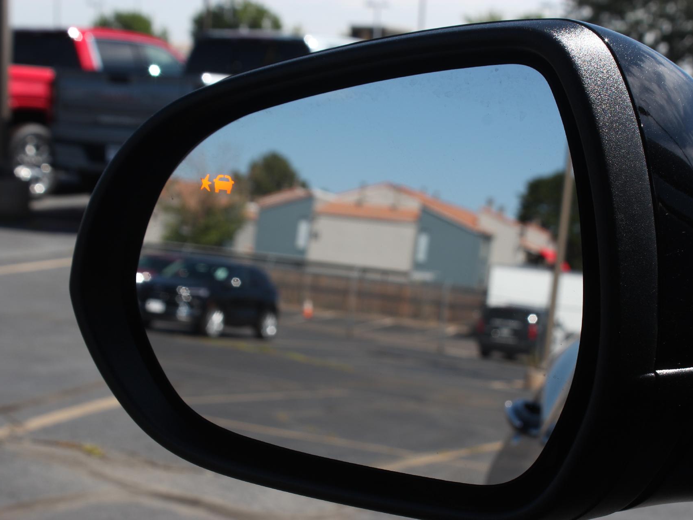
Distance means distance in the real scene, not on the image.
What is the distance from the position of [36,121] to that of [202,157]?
50.1 ft

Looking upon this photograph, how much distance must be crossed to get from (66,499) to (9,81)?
464 inches

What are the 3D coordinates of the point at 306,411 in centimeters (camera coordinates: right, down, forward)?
(-32, 122, 725)

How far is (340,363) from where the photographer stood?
28.2 feet

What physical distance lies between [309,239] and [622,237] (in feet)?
6.72

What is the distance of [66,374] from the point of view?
7503 millimetres

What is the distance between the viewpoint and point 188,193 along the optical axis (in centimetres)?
190

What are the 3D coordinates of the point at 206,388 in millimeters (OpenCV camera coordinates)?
(-1152, 1054, 7406)

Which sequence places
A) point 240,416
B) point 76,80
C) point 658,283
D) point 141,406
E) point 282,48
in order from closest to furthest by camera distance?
point 658,283 < point 141,406 < point 240,416 < point 282,48 < point 76,80

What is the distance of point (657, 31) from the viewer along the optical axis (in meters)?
53.0

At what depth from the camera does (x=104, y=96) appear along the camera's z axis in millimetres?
11080

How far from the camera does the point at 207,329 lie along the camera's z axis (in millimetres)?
5698

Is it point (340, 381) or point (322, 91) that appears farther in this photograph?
point (340, 381)

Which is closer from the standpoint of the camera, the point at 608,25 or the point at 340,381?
the point at 340,381

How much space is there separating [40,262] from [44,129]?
12.4 feet

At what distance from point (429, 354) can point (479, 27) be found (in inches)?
280

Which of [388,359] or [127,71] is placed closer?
[388,359]

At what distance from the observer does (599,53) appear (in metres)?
0.96

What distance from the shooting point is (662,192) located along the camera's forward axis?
914 millimetres

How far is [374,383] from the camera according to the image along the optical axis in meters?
8.77

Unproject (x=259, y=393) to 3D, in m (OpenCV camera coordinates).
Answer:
(-0.73, 1.13, 7.61)

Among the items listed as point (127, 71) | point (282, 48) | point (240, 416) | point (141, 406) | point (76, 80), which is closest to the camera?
point (141, 406)

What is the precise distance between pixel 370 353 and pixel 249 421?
1.72m
